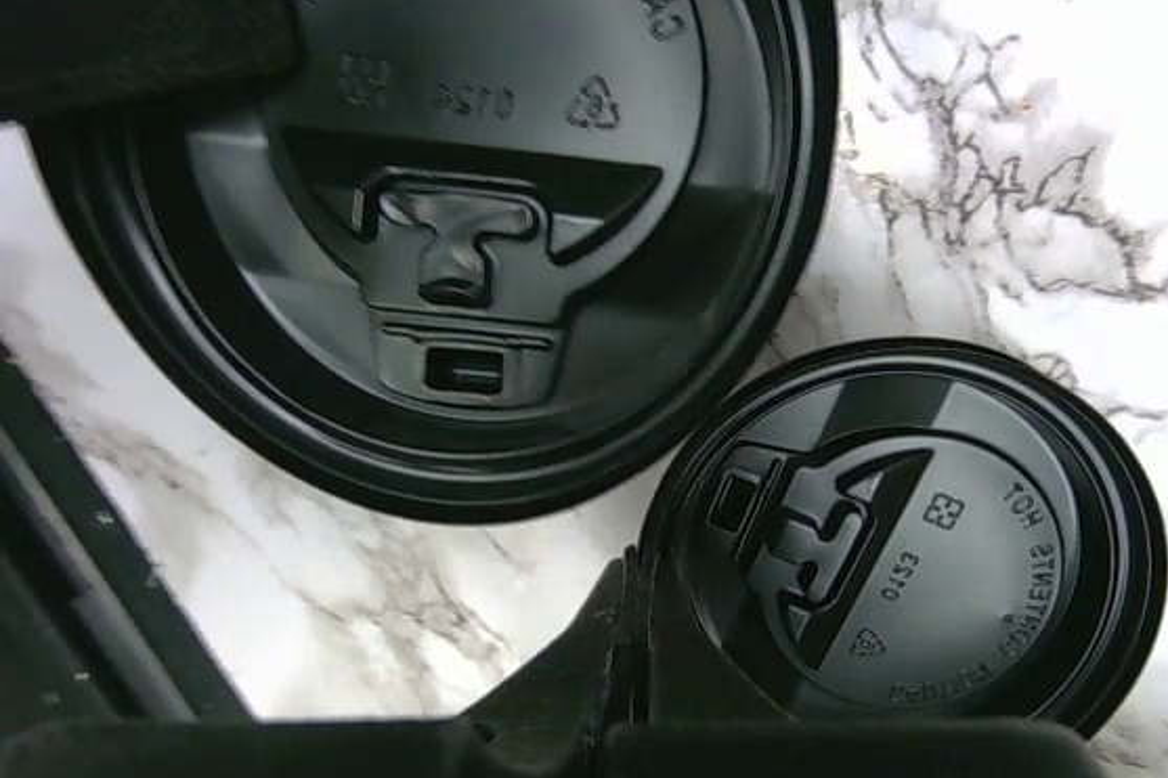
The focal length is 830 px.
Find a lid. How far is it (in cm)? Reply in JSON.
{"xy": [902, 527], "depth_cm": 15.1}
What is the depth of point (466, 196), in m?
0.105
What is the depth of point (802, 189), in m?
0.099
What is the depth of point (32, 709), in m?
0.213
